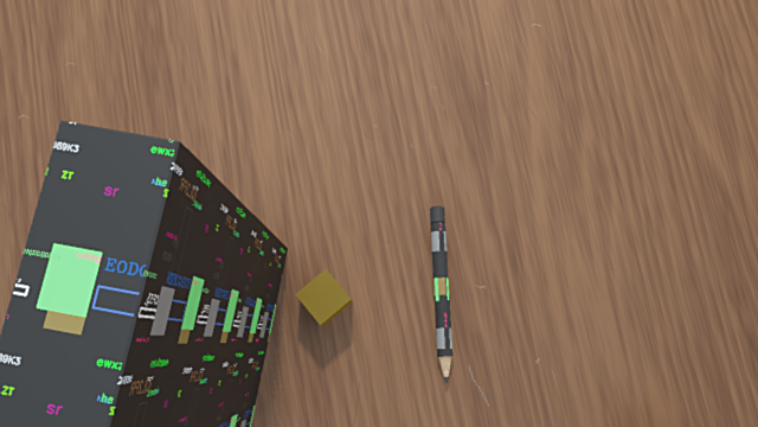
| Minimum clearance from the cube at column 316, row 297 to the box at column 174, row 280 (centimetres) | 1.5 centimetres |
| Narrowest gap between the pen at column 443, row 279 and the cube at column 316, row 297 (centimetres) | 5.5 centimetres |
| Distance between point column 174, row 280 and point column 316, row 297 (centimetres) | 20.4 centimetres |
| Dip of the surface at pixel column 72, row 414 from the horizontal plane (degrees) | 0° |
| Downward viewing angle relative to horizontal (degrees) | 79° |
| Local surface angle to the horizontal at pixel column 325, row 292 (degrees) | 0° |
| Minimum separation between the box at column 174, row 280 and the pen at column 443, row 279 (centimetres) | 9.9 centimetres |
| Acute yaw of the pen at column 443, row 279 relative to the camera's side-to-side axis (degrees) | 88° |
